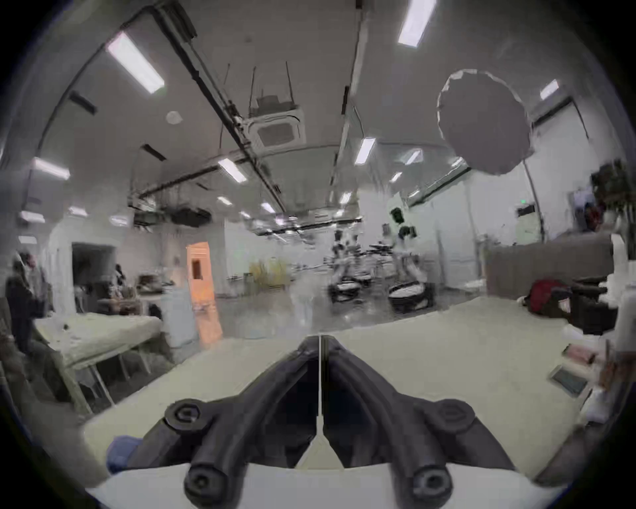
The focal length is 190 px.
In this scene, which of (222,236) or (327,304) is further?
(222,236)

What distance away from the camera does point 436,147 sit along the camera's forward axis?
19.615ft

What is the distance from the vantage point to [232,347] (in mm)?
994

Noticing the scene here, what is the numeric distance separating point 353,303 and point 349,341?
2.916m

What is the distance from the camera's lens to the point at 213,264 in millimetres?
6659

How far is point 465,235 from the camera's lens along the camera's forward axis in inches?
94.38

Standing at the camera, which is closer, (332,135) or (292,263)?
(332,135)

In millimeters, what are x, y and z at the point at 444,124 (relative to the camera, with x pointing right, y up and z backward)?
(1064, 1104, -1105)

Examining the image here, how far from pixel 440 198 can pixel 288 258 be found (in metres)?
5.953

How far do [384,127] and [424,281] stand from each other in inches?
206.84

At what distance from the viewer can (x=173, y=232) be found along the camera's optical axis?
20.699ft

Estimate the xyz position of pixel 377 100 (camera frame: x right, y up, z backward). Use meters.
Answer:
(1.615, 4.245, -3.869)

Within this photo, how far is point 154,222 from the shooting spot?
546.3 cm

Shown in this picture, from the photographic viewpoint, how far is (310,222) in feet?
26.087

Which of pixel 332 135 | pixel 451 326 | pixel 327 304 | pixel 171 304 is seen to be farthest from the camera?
pixel 332 135

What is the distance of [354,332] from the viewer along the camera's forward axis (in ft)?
3.459

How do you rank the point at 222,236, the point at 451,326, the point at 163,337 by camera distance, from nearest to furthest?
the point at 451,326, the point at 163,337, the point at 222,236

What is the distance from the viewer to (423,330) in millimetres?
862

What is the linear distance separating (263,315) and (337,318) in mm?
1802

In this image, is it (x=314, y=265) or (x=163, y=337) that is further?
(x=314, y=265)

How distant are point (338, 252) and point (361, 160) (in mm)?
2677

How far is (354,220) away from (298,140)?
199.16 inches

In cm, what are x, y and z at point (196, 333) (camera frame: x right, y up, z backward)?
(-190.4, -122.3, -239.2)
